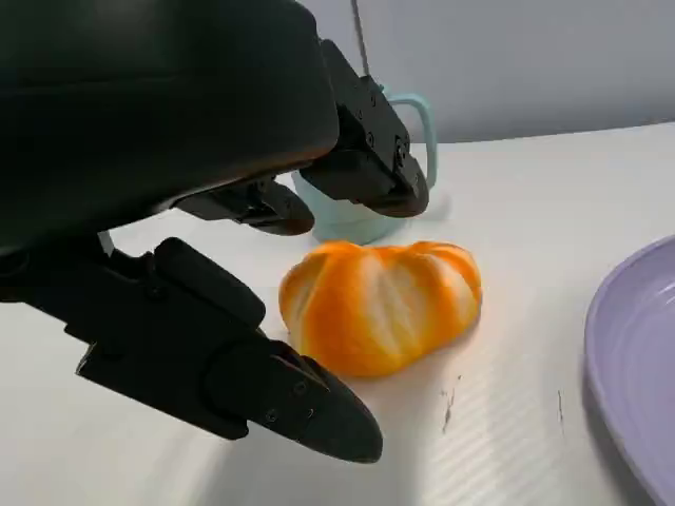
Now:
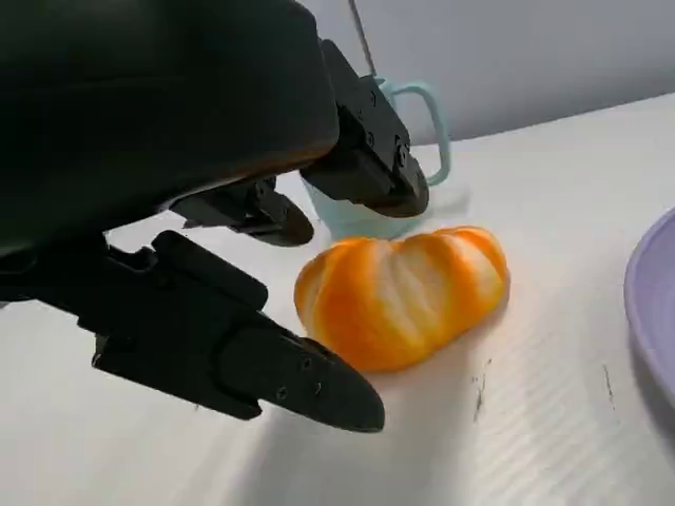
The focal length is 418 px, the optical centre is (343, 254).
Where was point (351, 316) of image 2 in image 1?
[337, 328]
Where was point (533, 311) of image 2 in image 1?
[501, 332]
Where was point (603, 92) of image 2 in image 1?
[583, 112]
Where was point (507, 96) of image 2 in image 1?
[494, 104]
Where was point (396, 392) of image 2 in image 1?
[372, 400]
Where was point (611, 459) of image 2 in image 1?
[557, 478]
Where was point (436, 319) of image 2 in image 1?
[415, 336]
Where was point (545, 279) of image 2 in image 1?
[515, 301]
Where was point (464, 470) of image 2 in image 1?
[431, 479]
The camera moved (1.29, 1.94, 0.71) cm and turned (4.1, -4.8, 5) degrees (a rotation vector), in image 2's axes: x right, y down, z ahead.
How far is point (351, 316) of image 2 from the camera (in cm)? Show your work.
In image 1: (337, 328)
Lens distortion: small
Without the rotation = (337, 328) rotated by (-4.1, 4.8, -5) degrees = (380, 358)
Disparity in y = 358 − 316 = 42 px
Pixels from centre = 358 − 254 = 104 px
Depth = (focal length × move down − pixels from centre × move ahead) / disparity = (418 × 1.94 − 104 × 0.71) / 42 = (810.92 − 73.84) / 42 = 737.08 / 42 = 17.5 cm
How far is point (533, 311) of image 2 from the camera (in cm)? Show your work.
In image 1: (501, 332)
Lens distortion: small
Without the rotation = (501, 332) rotated by (-4.1, 4.8, -5) degrees = (553, 350)
Disparity in y = 350 − 311 = 39 px
Pixels from centre = 350 − 254 = 96 px
Depth = (focal length × move down − pixels from centre × move ahead) / disparity = (418 × 1.94 − 96 × 0.71) / 39 = (810.92 − 68.16) / 39 = 742.76 / 39 = 19.0 cm
